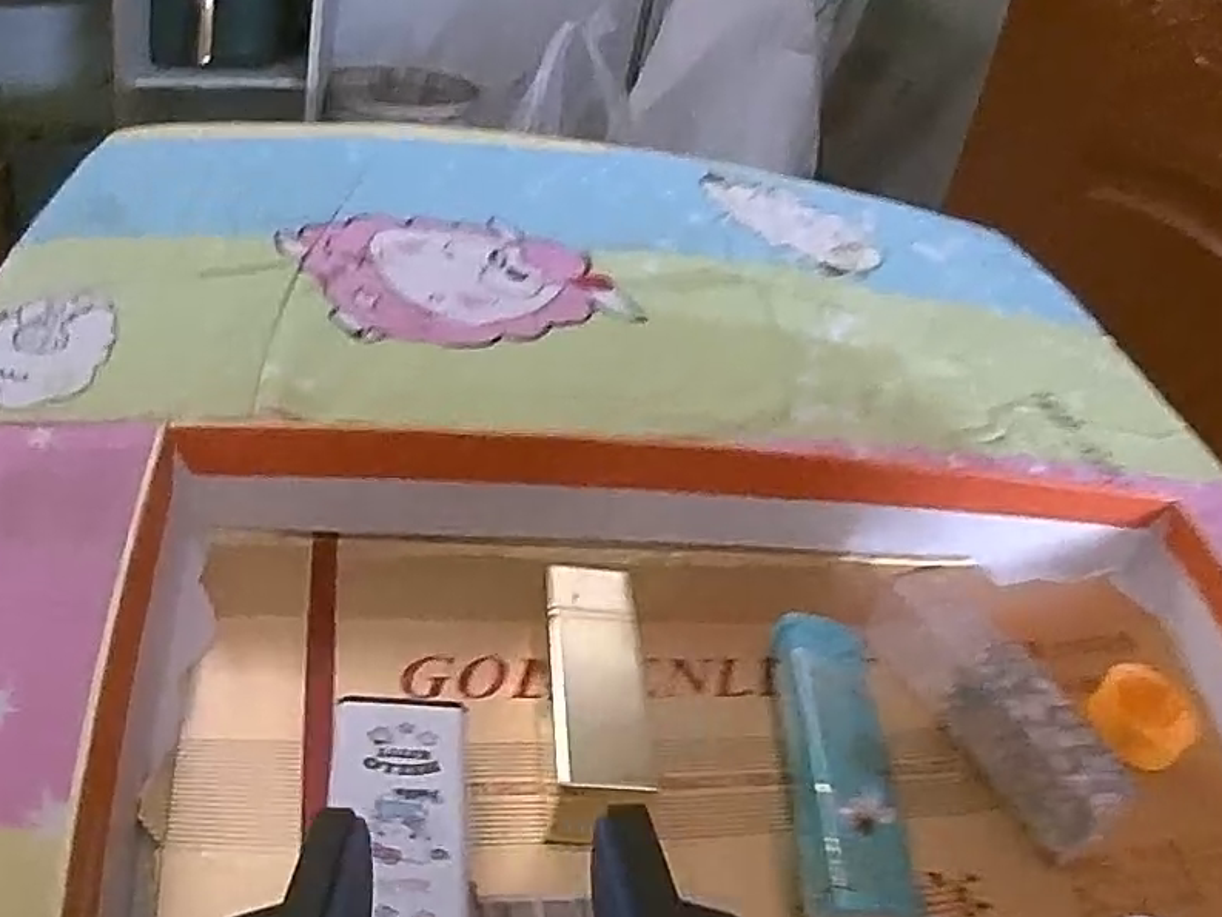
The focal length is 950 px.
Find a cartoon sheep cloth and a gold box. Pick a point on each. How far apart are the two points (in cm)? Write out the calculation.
Cartoon sheep cloth: pixel (433, 281), depth ≈ 33.4 cm
Gold box: pixel (595, 657), depth ≈ 18.7 cm
Difference in the image plane ≈ 13.3 cm
Depth difference = 33.4 − 18.7 = 14.7 cm
Total distance = √(difference in the image plane² + depth difference²) = √(13.3² + 14.7²) = 19.8 cm
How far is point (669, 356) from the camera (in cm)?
31.6
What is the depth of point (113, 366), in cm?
27.4
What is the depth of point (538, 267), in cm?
35.3
